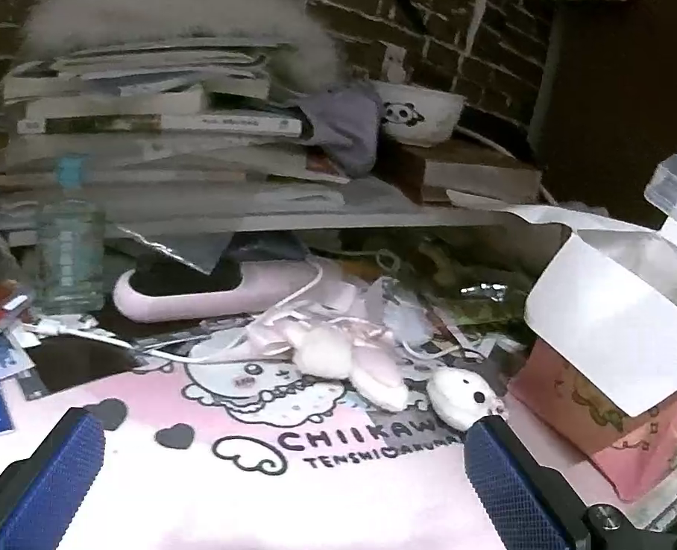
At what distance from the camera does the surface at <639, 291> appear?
Somewhere near 235 mm.
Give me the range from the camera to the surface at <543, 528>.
That's 72 mm.
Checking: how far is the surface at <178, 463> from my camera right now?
About 205 mm from the camera.
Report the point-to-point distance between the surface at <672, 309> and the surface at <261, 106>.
I get 393 mm.
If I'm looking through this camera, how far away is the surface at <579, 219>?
Close to 315 mm.
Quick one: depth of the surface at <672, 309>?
Approximately 214 mm.
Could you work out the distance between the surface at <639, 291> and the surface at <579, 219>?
Straight line: 94 mm.
